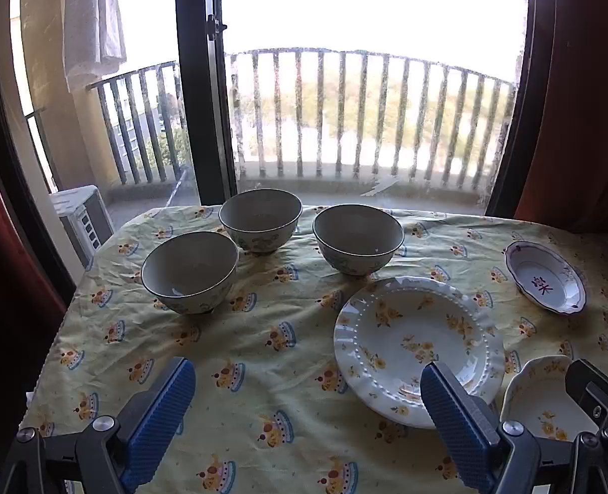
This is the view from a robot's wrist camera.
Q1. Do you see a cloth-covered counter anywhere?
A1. Yes.

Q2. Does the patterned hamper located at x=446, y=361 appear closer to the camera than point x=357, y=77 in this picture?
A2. Not in frame.

